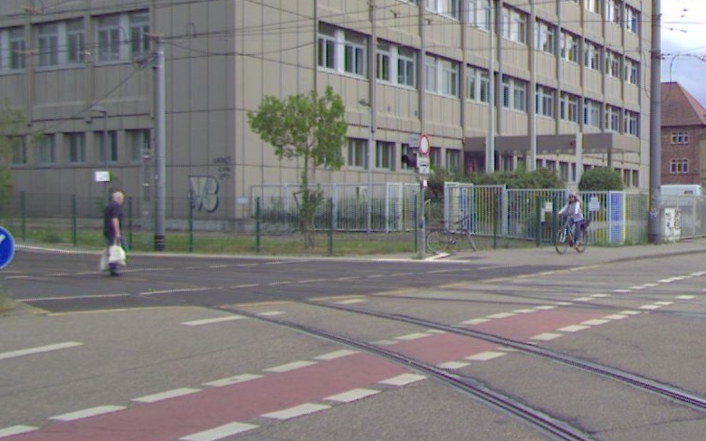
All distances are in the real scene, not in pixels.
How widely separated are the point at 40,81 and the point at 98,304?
37.2 m

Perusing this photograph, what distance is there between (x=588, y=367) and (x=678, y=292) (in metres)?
7.18

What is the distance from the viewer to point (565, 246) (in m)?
28.2

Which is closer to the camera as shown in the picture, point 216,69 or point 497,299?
point 497,299

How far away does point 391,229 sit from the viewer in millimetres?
36710

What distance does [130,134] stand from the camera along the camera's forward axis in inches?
1758

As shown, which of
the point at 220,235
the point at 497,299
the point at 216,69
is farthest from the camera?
the point at 216,69

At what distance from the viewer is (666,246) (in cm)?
2952

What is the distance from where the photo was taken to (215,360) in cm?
905

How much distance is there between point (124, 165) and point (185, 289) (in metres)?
29.7

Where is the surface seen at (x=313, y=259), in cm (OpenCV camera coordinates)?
(-94, 99, 2411)

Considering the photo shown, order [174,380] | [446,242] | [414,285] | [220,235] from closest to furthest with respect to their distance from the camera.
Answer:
1. [174,380]
2. [414,285]
3. [446,242]
4. [220,235]

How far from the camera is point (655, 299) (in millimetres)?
13507

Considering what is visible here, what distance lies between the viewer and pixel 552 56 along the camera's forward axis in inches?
2590

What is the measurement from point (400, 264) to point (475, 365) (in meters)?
14.0

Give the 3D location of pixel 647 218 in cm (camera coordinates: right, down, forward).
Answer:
(1146, -6, 3374)

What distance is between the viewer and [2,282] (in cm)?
1751

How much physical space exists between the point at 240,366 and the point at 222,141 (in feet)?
107

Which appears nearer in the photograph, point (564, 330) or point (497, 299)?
point (564, 330)

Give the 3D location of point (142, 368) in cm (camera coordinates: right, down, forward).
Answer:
(-190, 132, 890)

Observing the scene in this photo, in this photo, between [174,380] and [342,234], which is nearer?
[174,380]

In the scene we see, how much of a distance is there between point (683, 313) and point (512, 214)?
22.6 m

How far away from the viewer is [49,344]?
1036 centimetres
